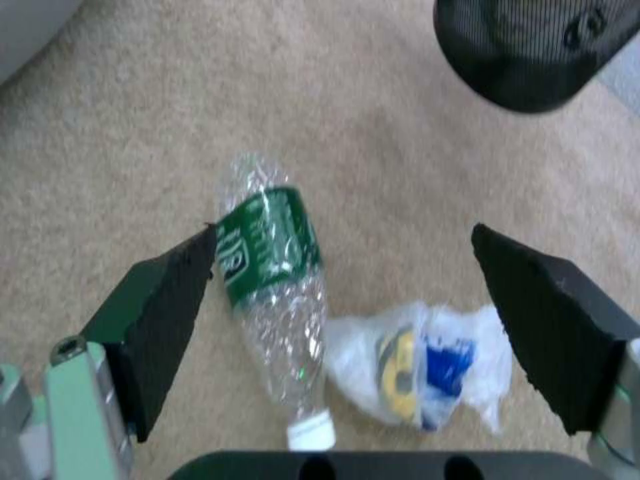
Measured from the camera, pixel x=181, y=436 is 22.0 cm away.
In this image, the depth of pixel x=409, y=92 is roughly 44.0 cm.
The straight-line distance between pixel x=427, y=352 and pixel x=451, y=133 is 27.9 cm.
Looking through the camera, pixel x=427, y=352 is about 25.4 cm away.
